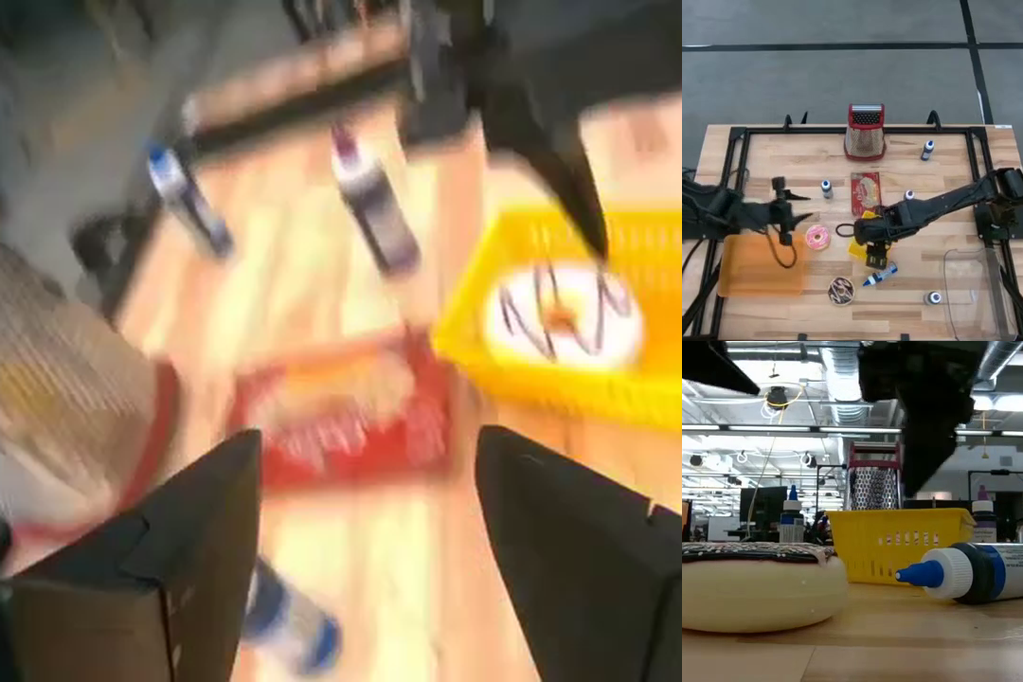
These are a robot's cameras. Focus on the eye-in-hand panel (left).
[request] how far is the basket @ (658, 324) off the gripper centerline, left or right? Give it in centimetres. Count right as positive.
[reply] 18
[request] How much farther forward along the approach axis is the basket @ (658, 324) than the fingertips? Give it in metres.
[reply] 0.23
